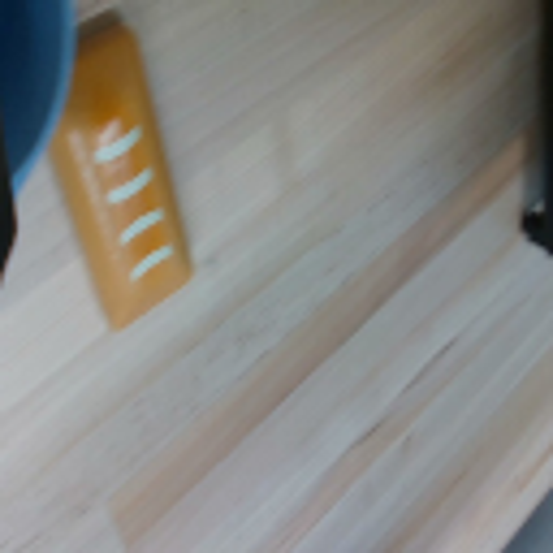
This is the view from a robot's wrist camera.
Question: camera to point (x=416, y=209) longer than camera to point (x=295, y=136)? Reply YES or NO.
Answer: YES

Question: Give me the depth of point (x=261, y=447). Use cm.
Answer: It's roughly 37 centimetres from the lens.

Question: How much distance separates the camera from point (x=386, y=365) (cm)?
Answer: The depth is 43 centimetres.

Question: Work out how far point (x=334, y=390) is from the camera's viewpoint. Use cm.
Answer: Estimated at 40 centimetres.

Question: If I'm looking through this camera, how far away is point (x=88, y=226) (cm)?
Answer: I'd say 23 centimetres.

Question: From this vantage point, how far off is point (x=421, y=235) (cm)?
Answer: I'd estimate 41 centimetres.

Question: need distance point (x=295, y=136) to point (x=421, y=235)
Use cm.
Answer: Roughly 14 centimetres.

